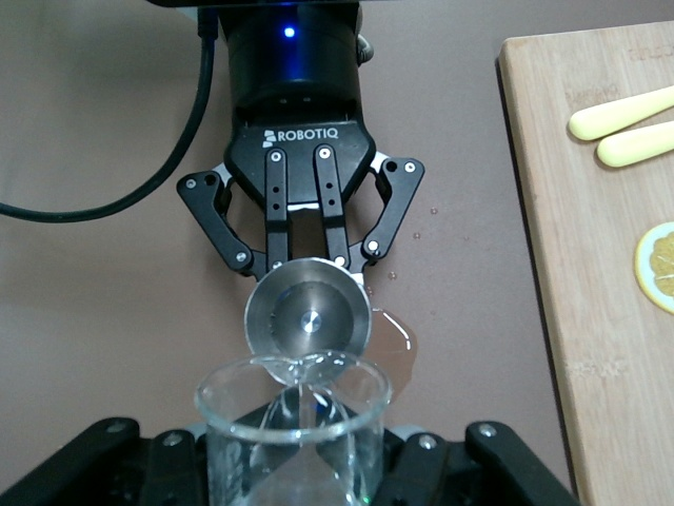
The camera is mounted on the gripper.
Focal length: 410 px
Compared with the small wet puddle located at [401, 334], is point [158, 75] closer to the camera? no
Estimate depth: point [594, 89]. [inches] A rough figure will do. Its depth is about 11 inches.
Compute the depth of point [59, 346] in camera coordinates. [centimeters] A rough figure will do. 29 centimeters, roughly.
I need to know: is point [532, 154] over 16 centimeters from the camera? yes
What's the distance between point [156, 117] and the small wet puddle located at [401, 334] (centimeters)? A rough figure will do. approx 26 centimeters
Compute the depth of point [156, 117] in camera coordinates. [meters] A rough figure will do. Close to 0.33 meters.
